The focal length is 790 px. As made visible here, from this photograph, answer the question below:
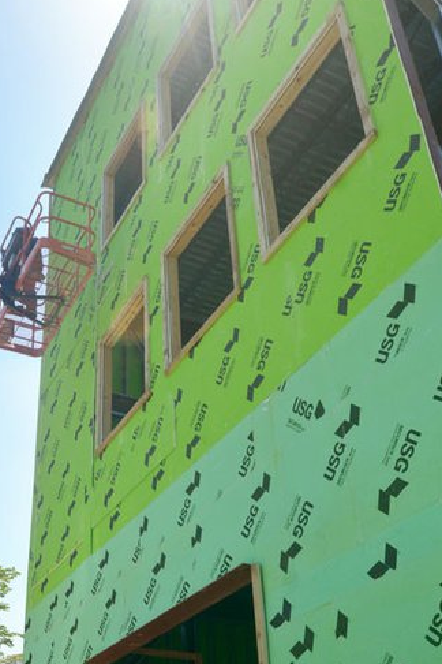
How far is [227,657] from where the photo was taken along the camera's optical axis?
495 inches

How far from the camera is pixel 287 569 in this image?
653cm

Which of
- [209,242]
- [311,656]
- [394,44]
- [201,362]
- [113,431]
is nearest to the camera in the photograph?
[311,656]

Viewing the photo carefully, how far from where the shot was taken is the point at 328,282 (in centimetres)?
729

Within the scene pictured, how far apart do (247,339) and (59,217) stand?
8.14m

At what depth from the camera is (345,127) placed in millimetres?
12298

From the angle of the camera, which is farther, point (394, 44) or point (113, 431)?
point (113, 431)

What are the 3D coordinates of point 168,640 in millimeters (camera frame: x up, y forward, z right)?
(-5068, 12416, -843)

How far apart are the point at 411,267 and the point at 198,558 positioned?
142 inches

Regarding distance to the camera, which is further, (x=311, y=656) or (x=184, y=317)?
(x=184, y=317)

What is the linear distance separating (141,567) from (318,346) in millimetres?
3812

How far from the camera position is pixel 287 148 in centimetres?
1250

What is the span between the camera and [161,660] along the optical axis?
39.0 feet

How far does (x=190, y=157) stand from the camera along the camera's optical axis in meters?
11.2

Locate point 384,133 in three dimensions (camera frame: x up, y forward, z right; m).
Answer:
(1.59, 7.16, 1.31)

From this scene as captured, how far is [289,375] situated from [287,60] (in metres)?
3.83

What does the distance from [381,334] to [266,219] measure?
282cm

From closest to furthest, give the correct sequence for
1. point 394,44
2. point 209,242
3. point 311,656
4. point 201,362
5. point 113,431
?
point 311,656 < point 394,44 < point 201,362 < point 113,431 < point 209,242

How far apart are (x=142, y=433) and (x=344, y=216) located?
4.28 meters

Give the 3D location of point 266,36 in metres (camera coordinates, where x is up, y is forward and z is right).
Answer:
(3.34, 9.99, 0.46)

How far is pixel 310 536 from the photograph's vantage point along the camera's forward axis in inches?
252

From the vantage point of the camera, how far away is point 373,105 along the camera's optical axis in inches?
292

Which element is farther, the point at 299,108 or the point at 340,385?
the point at 299,108
